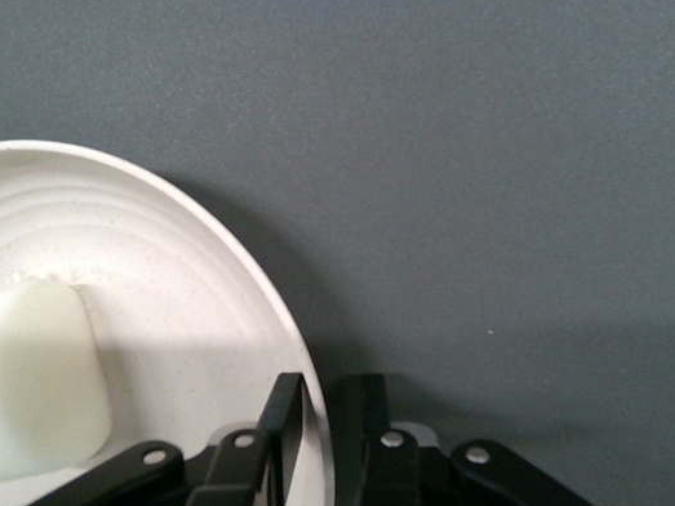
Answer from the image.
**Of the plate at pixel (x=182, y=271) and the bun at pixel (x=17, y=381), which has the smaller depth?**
I'd say the bun.

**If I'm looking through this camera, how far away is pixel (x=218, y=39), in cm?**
Around 17 cm.

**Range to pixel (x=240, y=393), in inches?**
Its depth is about 7 in.

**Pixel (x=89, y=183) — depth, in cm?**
17 cm.

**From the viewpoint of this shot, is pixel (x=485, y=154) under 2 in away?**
No

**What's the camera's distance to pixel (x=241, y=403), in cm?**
Its depth is about 17 cm.

